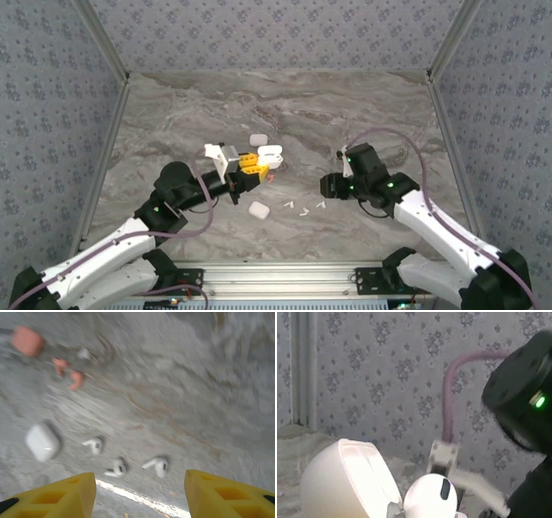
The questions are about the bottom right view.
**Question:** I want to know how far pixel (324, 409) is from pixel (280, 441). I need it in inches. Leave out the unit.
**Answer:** 6.2

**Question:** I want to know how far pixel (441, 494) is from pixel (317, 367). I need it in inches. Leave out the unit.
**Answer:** 34.4

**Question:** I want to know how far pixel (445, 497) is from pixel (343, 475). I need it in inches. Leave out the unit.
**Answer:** 0.9

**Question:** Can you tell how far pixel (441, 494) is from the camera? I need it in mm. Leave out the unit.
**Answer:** 82

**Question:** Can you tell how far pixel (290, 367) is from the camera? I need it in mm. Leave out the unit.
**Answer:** 903

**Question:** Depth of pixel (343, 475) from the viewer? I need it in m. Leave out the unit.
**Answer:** 0.072

